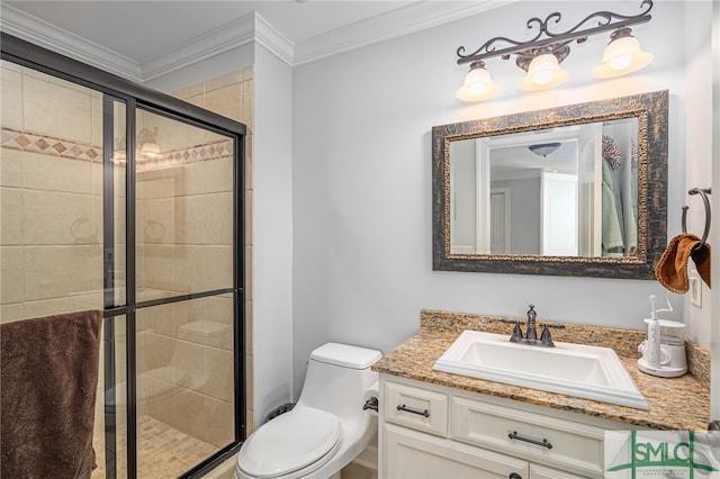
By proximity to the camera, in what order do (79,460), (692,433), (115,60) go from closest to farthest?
(692,433) < (79,460) < (115,60)

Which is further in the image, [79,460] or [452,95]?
[452,95]

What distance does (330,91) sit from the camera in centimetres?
201

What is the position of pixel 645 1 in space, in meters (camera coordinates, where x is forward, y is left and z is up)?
(1.29, -1.06, 0.89)

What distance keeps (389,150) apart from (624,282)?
47.2 inches

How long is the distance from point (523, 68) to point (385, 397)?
4.87 ft

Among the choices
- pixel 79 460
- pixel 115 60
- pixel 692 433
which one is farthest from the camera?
pixel 115 60

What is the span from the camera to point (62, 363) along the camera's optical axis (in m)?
1.13

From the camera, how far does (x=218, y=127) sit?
1.77 meters

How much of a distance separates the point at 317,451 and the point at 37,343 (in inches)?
40.9

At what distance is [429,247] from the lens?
174cm

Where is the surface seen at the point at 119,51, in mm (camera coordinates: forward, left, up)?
(2131, 1486, 1165)

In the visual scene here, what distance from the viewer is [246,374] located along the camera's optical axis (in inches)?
73.8

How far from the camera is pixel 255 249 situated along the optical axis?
1869mm

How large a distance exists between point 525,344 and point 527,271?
314 mm

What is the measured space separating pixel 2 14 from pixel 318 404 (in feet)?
8.27

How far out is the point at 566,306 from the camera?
147 cm

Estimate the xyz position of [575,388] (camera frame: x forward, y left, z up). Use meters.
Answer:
(1.05, -0.66, -0.45)

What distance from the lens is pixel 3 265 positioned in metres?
1.28

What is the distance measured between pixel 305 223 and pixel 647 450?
1735 mm

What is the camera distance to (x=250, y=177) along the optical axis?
1.87 meters

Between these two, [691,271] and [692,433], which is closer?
[692,433]

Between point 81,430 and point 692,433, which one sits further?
point 81,430
